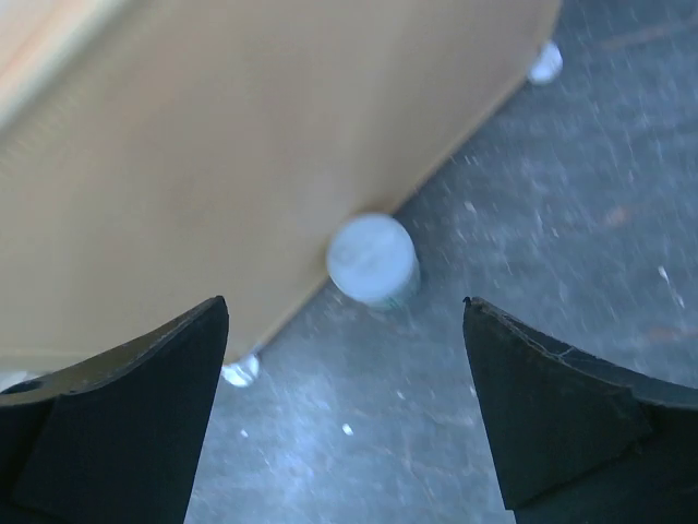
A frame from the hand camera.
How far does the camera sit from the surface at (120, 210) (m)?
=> roughly 0.174 m
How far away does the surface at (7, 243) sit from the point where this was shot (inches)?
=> roughly 5.9 in
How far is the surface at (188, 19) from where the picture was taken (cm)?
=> roughly 13.9 cm
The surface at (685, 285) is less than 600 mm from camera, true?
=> yes
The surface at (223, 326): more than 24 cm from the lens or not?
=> no
